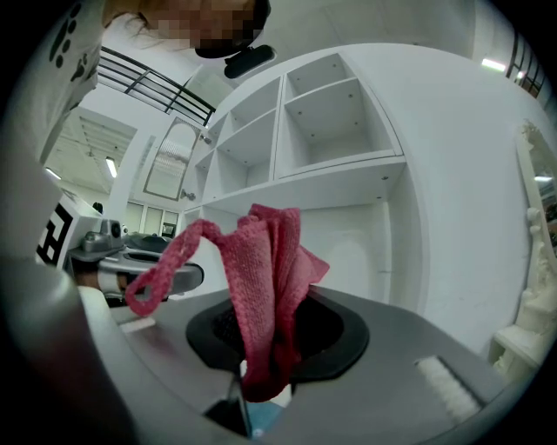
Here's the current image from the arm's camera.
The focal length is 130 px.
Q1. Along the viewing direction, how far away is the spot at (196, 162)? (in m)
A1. 0.74

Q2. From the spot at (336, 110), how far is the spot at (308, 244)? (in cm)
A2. 50

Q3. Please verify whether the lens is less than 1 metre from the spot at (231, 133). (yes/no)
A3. yes

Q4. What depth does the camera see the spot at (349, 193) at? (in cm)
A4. 31

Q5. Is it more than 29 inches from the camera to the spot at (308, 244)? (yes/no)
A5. no

